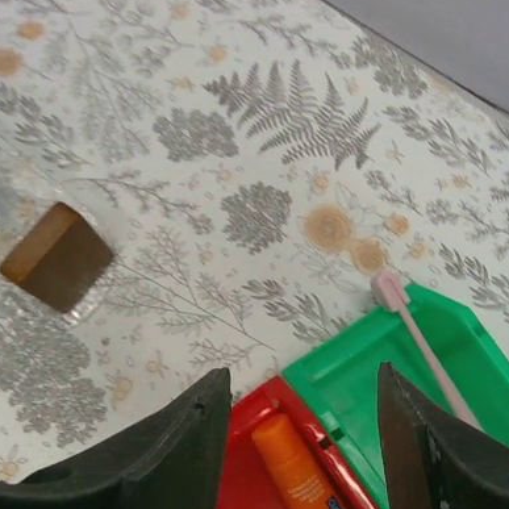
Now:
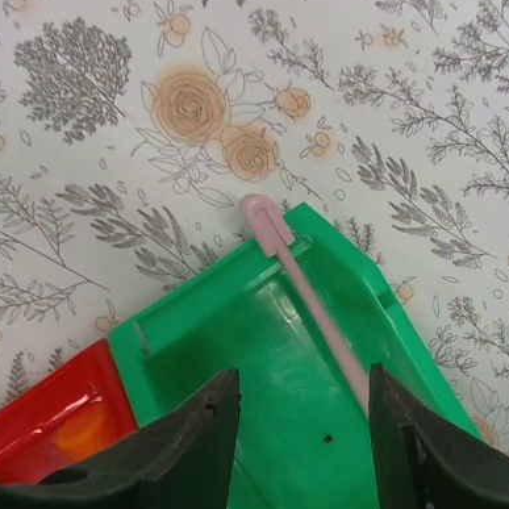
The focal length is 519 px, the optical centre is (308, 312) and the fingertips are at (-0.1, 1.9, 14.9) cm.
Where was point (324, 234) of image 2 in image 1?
[429, 297]
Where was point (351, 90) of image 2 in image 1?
[435, 215]
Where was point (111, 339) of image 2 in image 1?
[283, 374]
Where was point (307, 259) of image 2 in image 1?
[417, 318]
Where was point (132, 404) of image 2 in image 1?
[310, 409]
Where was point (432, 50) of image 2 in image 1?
[488, 188]
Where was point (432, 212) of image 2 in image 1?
[502, 293]
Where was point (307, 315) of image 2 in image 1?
[422, 360]
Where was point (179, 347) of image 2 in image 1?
[332, 377]
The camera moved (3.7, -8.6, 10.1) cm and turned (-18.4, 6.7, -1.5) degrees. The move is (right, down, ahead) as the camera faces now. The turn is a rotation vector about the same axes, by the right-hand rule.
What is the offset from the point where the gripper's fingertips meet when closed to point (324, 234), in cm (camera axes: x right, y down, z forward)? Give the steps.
Match in image 1: (429, 297)
Lens distortion: small
Without the rotation = (429, 297) rotated by (18.4, -6.7, 1.5) degrees = (374, 127)
Shift in y = 127 - 234 = -107 px
Pixels from centre = 127 - 312 = -185 px
Depth = (focal length · move down - pixels from centre · move ahead) / shift = (519 · (-8.6) - (-185) · 10.1) / (-107) = (-4463.4 - (-1868.5)) / (-107) = -2594.9 / (-107) = 24.3 cm
Right of the camera = (x - centre x) · depth / focal length = (324 - 308) · 24.3 / 519 = 0.7 cm
Down from the camera = (y - centre y) · depth / focal length = (234 - 312) · 24.3 / 519 = -3.7 cm
From the fingertips = (right, down, depth) - fingertips = (0.7, -3.7, 24.3) - (-0.1, 1.9, 14.9) = (0.8, -5.6, 9.4) cm
Between the fingers? no
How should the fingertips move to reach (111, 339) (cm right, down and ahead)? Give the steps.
Match in image 1: (283, 374)
Lens distortion: small
Without the rotation = (283, 374) rotated by (18.4, -6.7, 1.5) degrees = (221, 204)
Shift in y = 204 - 339 = -135 px
Pixels from centre = 204 - 312 = -108 px
Depth = (focal length · move down - pixels from centre · move ahead) / shift = (519 · (-8.6) - (-108) · 10.1) / (-135) = (-4463.4 - (-1090.8)) / (-135) = -3372.6 / (-135) = 25.0 cm
Right of the camera = (x - centre x) · depth / focal length = (111 - 308) · 25.0 / 519 = -9.5 cm
Down from the camera = (y - centre y) · depth / focal length = (339 - 312) · 25.0 / 519 = 1.3 cm
From the fingertips = (right, down, depth) - fingertips = (-9.5, 1.3, 25.0) - (-0.1, 1.9, 14.9) = (-9.4, -0.6, 10.1) cm
Between the fingers? no
